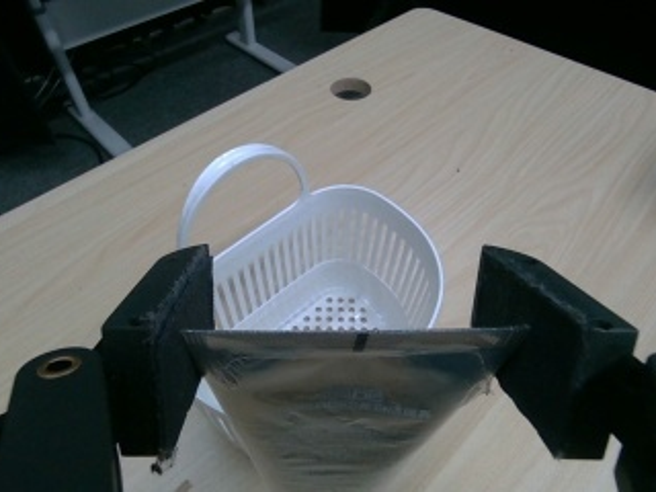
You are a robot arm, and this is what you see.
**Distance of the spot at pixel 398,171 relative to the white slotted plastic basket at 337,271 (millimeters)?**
157mm

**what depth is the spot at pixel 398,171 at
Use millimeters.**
448mm

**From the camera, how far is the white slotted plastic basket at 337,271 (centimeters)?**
34.0cm

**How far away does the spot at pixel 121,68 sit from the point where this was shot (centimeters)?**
181.7cm

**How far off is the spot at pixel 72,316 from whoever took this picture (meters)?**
0.336m

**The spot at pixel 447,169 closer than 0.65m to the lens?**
Yes

